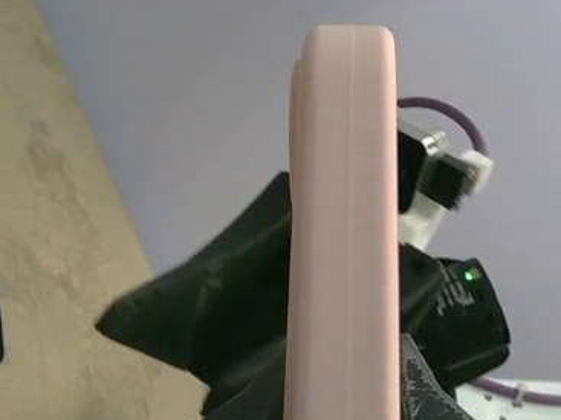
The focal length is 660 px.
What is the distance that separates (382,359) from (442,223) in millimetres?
765

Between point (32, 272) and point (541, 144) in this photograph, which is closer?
point (32, 272)

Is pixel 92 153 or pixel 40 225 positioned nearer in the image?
pixel 40 225

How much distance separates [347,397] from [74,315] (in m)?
0.574

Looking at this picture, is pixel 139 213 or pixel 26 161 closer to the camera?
pixel 26 161

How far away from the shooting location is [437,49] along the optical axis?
813 millimetres

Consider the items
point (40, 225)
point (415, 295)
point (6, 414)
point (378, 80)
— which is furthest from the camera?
point (40, 225)

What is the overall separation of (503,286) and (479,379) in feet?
1.266

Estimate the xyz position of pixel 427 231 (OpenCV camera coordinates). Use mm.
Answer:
(74, 11, 324)

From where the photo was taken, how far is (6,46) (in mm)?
727

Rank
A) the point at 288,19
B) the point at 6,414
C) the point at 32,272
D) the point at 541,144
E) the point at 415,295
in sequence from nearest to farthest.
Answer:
1. the point at 415,295
2. the point at 6,414
3. the point at 32,272
4. the point at 541,144
5. the point at 288,19

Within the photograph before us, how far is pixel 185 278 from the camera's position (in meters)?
0.257

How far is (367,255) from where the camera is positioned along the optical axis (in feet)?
0.237

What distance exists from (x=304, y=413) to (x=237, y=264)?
0.700 ft

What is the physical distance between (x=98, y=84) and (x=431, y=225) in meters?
0.655

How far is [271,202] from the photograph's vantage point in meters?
0.306

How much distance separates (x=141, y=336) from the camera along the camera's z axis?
9.74 inches

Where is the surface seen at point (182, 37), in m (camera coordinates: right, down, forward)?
(-0.118, -0.217, 0.867)

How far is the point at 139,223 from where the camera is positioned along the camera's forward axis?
868mm

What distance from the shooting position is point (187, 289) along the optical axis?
0.843 feet

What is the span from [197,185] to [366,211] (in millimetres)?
793

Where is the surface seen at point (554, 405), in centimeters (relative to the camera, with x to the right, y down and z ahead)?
(19.8, 14.2, 44.6)

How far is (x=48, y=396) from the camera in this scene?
0.518 metres
